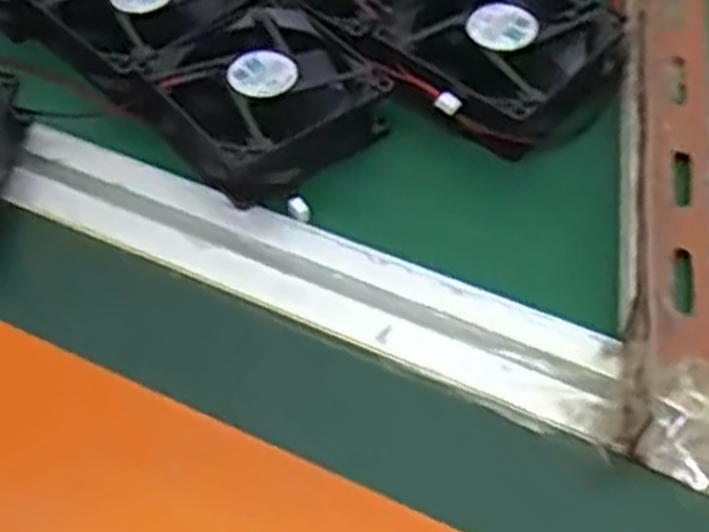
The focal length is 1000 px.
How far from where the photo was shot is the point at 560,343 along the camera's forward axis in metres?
0.36

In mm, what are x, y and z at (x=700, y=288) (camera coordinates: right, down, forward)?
(126, 8, 378)

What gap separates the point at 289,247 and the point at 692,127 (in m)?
0.18

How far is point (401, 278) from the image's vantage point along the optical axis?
382mm

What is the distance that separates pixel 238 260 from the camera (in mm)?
391

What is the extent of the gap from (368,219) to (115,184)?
0.11m

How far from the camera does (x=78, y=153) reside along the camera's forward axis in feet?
1.41

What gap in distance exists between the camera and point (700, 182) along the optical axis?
16.13 inches

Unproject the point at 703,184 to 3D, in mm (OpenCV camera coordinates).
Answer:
(137, -32, 409)

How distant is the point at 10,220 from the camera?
0.40m

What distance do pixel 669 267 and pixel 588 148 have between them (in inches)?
2.90

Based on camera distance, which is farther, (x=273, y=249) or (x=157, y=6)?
(x=157, y=6)

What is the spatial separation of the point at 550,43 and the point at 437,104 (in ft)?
0.19

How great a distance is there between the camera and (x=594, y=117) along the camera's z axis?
0.44 meters

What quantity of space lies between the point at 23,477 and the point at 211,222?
0.14m

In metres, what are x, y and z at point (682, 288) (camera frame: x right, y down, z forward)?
(0.119, 0.008, 0.375)

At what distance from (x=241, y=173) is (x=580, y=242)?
0.468 feet

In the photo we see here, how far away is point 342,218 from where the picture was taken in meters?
0.41

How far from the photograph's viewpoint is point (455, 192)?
418 mm

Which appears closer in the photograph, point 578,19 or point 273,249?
point 273,249
